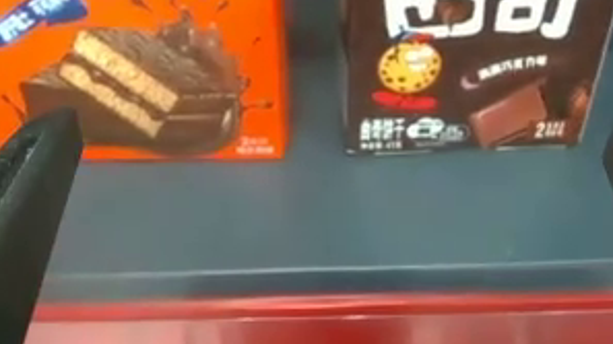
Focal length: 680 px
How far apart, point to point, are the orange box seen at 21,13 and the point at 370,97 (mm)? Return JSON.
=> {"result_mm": 121}
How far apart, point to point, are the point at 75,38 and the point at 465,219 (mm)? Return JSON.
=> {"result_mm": 146}
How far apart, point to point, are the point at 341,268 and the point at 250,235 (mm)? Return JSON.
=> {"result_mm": 34}
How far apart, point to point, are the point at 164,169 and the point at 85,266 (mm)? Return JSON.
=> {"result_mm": 52}
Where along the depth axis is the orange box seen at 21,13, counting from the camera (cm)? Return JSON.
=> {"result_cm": 21.7}
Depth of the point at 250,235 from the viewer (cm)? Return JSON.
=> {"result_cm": 22.7}
